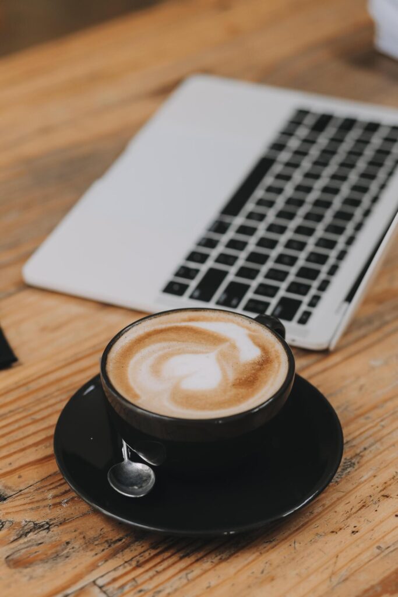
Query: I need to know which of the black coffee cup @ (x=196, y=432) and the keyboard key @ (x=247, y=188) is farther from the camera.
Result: the keyboard key
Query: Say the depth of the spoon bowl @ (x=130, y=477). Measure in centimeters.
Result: 64.4 cm
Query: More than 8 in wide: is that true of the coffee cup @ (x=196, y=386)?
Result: nope
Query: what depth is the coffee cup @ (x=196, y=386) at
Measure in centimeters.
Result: 63.6 cm
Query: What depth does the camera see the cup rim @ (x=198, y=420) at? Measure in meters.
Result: 0.606 m
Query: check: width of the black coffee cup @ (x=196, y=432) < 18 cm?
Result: yep
